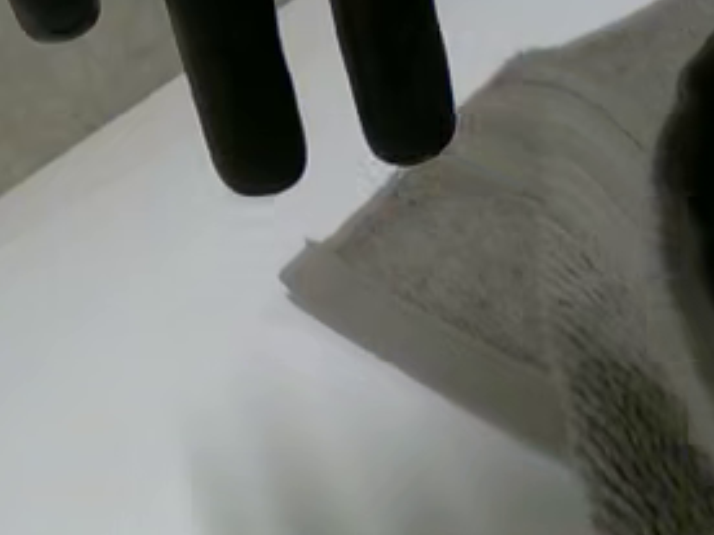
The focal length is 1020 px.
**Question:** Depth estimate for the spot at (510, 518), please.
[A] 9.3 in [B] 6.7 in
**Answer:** A

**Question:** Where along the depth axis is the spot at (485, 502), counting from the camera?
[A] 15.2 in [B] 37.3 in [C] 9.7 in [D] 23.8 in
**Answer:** C

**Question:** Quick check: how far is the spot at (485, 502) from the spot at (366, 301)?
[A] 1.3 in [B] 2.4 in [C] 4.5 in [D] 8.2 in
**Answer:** C

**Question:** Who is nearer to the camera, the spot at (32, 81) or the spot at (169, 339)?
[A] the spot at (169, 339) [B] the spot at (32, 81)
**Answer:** A

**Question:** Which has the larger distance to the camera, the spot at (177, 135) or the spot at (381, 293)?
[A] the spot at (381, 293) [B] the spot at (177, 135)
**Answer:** B

